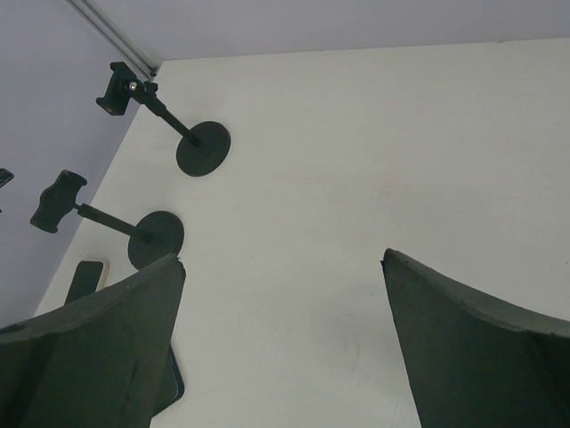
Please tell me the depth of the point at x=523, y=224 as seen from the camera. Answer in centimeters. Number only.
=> 39.8
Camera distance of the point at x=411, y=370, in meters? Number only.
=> 0.118
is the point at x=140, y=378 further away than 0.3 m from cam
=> No.
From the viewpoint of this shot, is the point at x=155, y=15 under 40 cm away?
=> No.
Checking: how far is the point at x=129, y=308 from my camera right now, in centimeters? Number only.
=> 9.9
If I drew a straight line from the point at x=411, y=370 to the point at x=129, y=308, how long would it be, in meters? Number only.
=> 0.094
